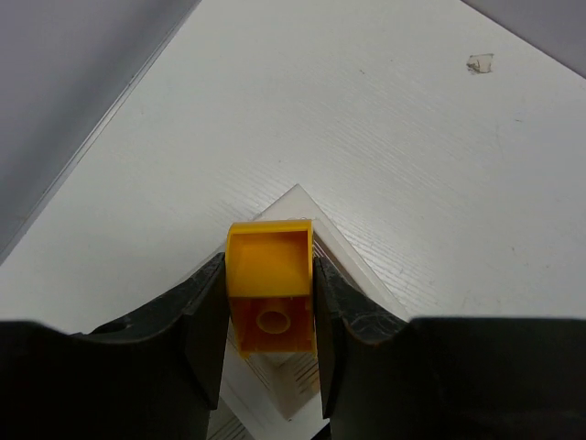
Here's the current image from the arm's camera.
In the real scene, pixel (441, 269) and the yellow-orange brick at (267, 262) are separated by 25 cm, point to point.
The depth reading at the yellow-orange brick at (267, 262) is 14 cm.
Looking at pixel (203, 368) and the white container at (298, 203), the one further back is the white container at (298, 203).
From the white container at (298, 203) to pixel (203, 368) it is 12 cm.
